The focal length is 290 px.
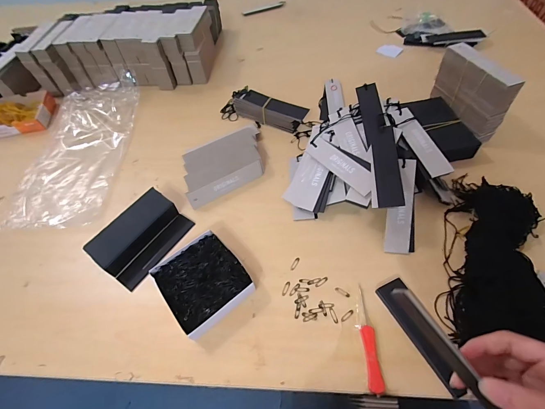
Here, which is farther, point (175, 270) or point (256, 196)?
point (256, 196)

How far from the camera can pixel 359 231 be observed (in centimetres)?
40.6

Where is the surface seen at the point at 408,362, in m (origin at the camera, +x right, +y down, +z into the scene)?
(0.148, 0.172, 0.312)

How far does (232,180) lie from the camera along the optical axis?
465 mm

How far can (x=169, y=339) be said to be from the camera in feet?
1.137

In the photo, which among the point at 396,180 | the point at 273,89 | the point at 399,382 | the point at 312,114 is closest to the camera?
the point at 399,382

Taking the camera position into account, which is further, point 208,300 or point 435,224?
point 435,224

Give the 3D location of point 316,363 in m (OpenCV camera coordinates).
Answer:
(0.049, 0.178, 0.322)

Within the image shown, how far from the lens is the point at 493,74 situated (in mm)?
428

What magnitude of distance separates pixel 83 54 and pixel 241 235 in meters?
0.538

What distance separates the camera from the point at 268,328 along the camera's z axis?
0.346 m

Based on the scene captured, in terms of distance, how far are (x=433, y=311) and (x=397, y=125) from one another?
0.835 ft

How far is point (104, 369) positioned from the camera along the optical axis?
0.334 metres

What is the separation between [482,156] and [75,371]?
646 millimetres

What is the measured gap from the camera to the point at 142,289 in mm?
382

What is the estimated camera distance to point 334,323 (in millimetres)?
342

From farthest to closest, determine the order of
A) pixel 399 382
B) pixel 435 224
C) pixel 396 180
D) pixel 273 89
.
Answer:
pixel 273 89 → pixel 435 224 → pixel 396 180 → pixel 399 382

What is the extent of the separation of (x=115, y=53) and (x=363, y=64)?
0.536 metres

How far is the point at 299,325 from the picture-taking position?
1.129 ft

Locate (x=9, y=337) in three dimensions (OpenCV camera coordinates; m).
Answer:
(-0.332, 0.168, 0.361)

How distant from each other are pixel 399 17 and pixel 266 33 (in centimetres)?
34.5

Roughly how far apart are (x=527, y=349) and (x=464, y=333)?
95 mm

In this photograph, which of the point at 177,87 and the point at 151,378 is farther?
the point at 177,87
